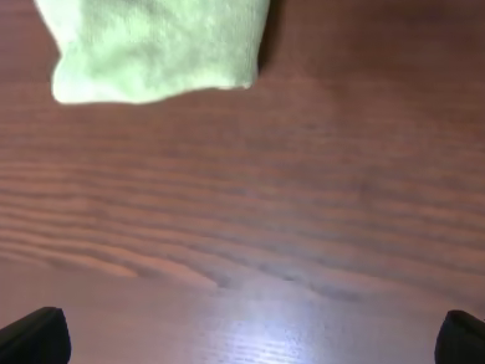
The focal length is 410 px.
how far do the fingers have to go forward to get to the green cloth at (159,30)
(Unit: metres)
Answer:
about 0.206 m
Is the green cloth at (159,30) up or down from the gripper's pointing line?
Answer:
up
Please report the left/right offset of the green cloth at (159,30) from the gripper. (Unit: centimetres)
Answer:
5.6 cm to the left
